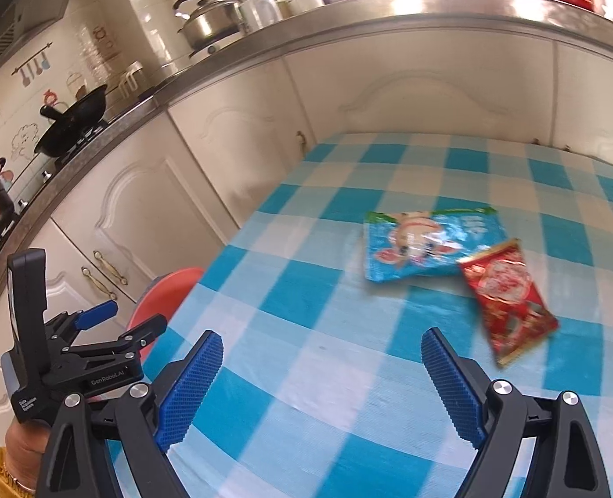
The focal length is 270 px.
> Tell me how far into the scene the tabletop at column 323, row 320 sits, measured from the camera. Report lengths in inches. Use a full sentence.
The tabletop at column 323, row 320 sits 7.7 in from the camera.
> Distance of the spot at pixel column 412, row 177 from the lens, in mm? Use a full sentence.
The camera is separated from the spot at pixel column 412, row 177 by 282 mm.
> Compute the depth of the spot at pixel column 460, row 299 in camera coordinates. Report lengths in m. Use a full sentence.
The distance between the lens and the spot at pixel column 460, row 299 is 0.168 m.
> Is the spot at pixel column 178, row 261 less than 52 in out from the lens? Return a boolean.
true
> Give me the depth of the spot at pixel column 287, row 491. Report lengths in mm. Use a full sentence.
Seen from the camera, the spot at pixel column 287, row 491 lies at a depth of 115 mm.
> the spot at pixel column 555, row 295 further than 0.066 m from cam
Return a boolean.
true
